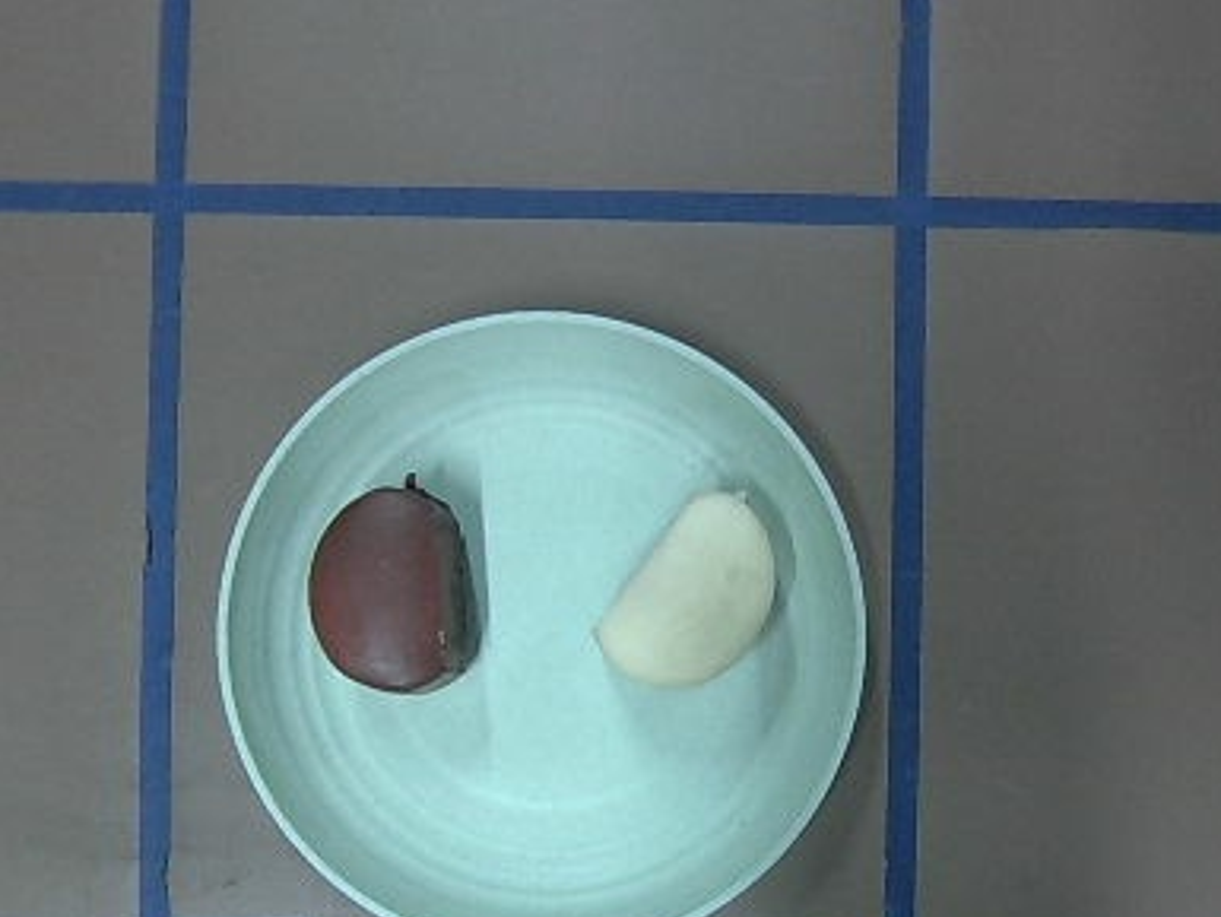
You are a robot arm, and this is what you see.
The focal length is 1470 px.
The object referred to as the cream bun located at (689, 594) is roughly 2.3 in long.
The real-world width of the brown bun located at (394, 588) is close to 2.0 in.
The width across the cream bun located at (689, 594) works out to 1.7 in.
